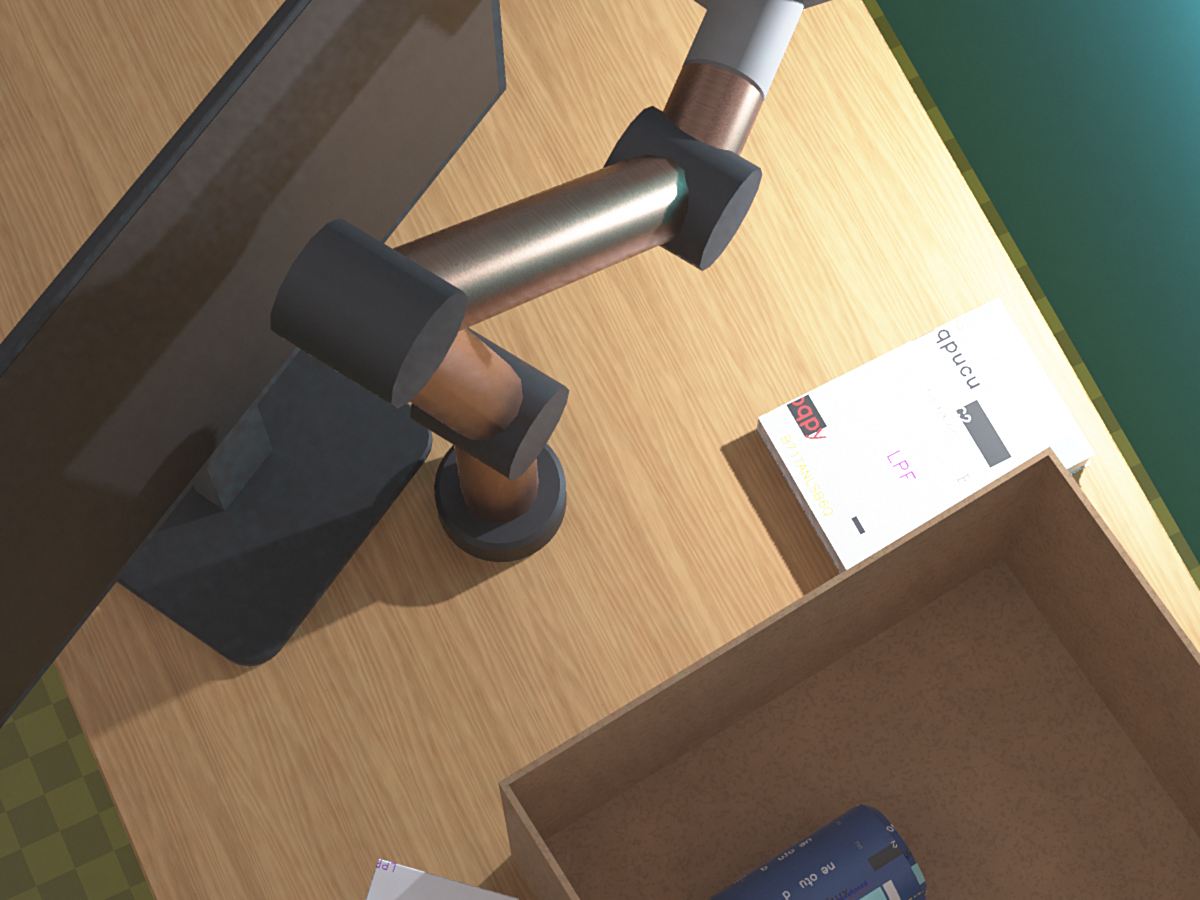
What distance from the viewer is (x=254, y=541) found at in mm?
1921

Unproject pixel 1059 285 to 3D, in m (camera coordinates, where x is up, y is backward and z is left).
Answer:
(0.161, -2.717, -0.450)

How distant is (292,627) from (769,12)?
556 mm

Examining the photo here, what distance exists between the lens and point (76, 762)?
103.10 inches

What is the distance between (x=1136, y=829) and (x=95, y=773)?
44.41 inches

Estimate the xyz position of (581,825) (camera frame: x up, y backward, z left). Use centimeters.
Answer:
(-25.2, -186.1, 1.2)

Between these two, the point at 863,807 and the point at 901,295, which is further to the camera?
the point at 901,295

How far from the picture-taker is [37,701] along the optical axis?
8.657ft

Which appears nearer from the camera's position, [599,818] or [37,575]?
[37,575]

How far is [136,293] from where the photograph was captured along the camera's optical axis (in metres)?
1.537

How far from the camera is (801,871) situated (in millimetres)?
1775

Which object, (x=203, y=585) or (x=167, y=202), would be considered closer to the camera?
(x=167, y=202)

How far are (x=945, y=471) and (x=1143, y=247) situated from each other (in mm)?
620

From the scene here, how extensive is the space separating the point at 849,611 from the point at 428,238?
466mm

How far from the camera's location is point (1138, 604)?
1714mm

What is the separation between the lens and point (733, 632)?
6.260ft

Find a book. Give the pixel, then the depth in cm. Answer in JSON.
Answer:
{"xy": [918, 432], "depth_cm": 193.1}

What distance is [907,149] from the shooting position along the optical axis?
202.9cm
